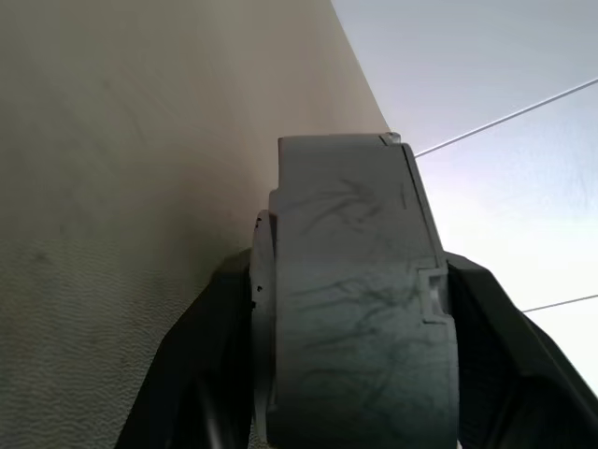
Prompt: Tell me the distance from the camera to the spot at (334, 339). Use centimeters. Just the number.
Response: 6.5

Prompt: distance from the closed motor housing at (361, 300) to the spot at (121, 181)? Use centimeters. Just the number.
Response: 8.3

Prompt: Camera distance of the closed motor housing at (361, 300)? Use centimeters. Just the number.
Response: 6.7

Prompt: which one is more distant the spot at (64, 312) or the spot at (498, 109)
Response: spot at (498, 109)

